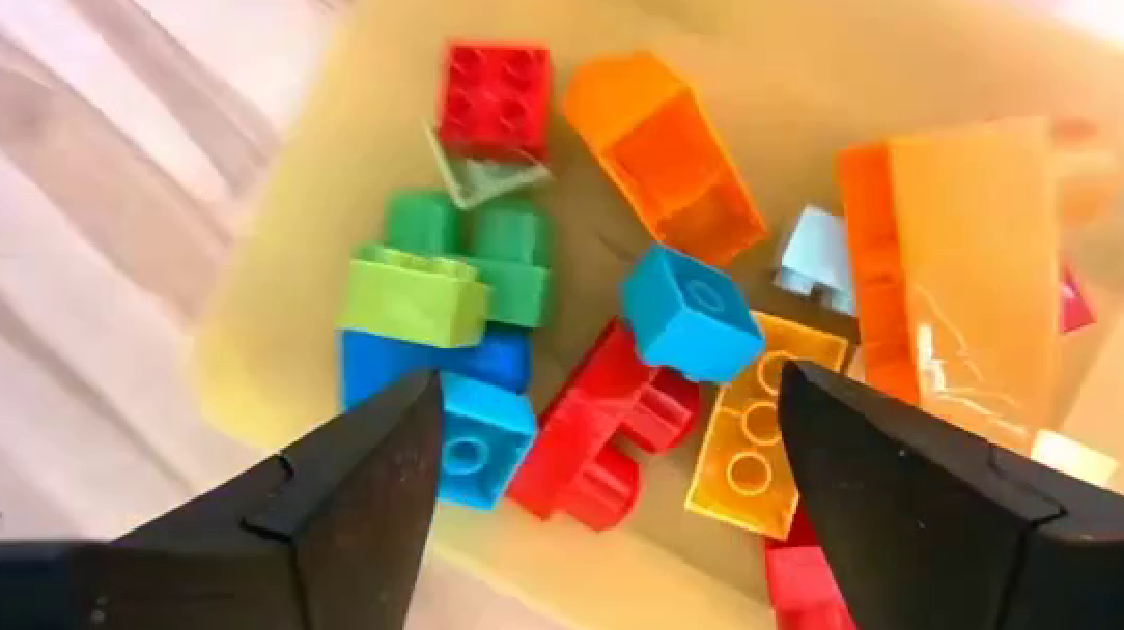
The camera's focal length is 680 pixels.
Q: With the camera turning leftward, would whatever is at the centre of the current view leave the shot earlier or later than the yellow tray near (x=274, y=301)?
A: earlier
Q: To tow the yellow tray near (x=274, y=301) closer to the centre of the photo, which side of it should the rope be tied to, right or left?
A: right
